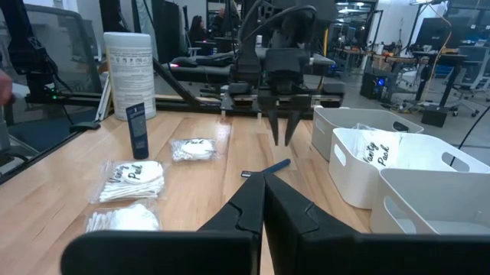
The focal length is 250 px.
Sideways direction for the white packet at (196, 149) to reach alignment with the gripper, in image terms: right.
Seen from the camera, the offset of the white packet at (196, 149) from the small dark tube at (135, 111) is 0.100 m right, 0.069 m down and 0.039 m forward.
